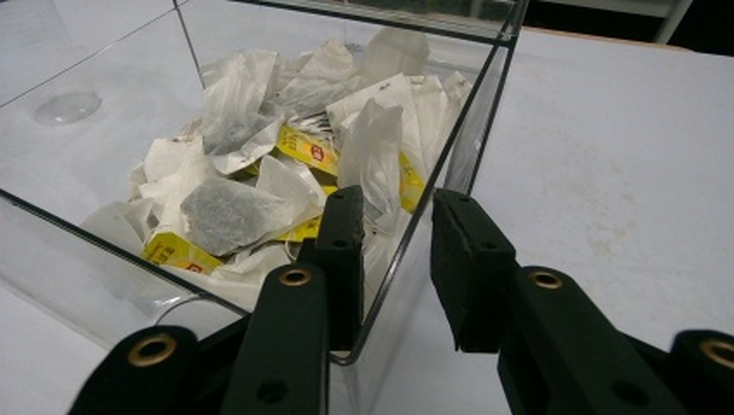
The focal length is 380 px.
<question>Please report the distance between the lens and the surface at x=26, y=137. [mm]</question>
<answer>Roughly 274 millimeters.</answer>
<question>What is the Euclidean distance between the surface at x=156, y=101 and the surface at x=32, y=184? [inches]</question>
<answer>~4 inches</answer>
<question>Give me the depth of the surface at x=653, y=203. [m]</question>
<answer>0.23 meters, roughly.</answer>
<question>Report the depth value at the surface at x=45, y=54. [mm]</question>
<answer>The camera is 255 millimeters from the surface at x=45, y=54.</answer>
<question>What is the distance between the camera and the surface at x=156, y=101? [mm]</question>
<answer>Estimated at 305 millimeters.</answer>
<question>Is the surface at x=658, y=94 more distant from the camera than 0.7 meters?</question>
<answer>No.</answer>
